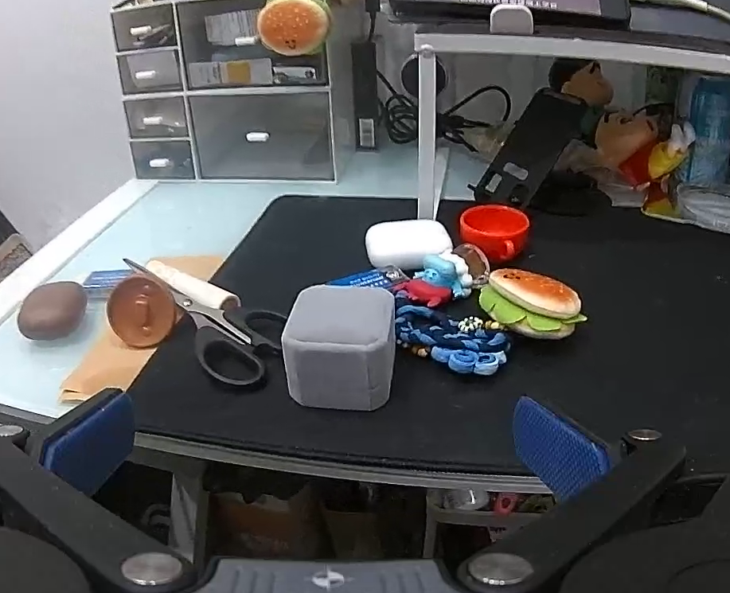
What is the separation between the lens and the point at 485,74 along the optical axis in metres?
0.625

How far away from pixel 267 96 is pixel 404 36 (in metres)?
0.198

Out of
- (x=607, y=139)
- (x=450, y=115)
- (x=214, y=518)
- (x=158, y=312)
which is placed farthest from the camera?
(x=214, y=518)

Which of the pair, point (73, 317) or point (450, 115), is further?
point (450, 115)

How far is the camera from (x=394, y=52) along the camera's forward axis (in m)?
0.618

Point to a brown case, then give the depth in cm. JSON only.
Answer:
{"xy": [52, 310], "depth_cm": 34.2}

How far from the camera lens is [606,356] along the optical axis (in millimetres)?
315

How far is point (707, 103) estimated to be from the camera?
0.464 meters

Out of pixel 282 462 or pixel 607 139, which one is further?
pixel 607 139

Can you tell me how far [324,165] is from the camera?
1.809 ft

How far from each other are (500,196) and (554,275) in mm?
111

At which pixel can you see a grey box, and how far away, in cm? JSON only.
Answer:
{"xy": [339, 347], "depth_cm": 27.1}

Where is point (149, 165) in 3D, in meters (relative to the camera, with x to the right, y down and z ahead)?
(-0.225, -0.136, 0.579)

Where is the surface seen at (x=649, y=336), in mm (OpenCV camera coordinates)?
(170, 26, 325)

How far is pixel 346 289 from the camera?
30.9 centimetres

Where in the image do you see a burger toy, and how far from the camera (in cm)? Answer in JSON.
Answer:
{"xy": [532, 303], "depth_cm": 30.2}

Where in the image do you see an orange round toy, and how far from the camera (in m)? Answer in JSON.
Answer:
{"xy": [142, 311], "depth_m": 0.339}

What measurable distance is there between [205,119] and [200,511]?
20.33 inches

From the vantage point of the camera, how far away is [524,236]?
1.283 feet

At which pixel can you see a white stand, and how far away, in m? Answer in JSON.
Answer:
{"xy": [624, 52], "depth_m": 0.347}

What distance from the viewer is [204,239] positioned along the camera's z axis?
18.51 inches

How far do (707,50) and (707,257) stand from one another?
0.153 m

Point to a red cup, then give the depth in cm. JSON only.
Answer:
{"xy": [494, 230], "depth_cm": 40.8}
